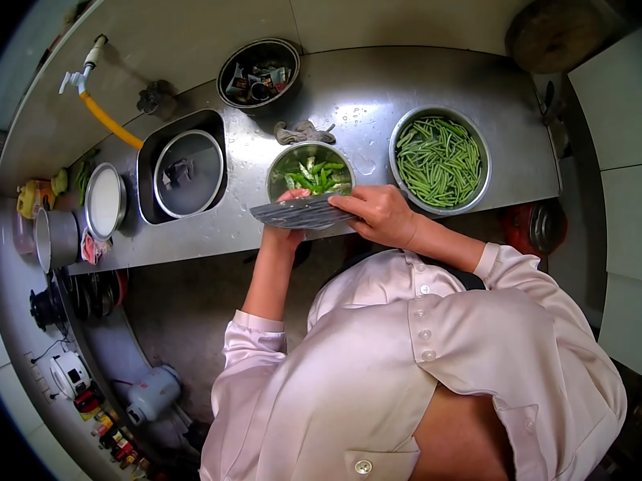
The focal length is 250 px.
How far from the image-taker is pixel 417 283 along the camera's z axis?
0.963 feet

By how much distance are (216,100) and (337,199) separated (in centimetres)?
53.2

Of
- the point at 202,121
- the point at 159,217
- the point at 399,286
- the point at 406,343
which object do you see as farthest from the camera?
the point at 159,217

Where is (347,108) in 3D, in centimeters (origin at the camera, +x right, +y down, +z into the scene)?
(6.3, -33.4, 55.9)

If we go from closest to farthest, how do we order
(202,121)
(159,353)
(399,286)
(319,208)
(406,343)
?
(406,343) < (399,286) < (319,208) < (202,121) < (159,353)

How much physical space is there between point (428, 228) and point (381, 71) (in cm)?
49.3

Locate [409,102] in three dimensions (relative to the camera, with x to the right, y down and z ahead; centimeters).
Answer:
(22.9, -36.3, 54.5)

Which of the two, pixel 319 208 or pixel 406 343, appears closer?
pixel 406 343

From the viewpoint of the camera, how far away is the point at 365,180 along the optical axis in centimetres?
56.1

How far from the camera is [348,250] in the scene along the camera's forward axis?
4.283ft

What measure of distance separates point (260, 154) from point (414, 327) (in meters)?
0.552

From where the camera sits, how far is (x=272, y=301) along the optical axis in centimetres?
38.8

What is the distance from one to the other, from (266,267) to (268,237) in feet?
0.159

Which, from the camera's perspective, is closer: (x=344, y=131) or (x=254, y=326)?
(x=254, y=326)

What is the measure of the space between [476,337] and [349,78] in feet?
2.130

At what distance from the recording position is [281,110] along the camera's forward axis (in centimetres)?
57.9

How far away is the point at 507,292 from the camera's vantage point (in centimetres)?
20.5

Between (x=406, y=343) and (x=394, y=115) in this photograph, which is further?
(x=394, y=115)

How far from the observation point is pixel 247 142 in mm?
599

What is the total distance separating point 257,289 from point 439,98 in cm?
64.3

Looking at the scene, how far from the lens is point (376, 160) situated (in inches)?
22.12

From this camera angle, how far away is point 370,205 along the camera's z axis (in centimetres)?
32.1

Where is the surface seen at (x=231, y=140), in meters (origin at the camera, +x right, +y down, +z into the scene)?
(-0.244, -0.264, 0.594)
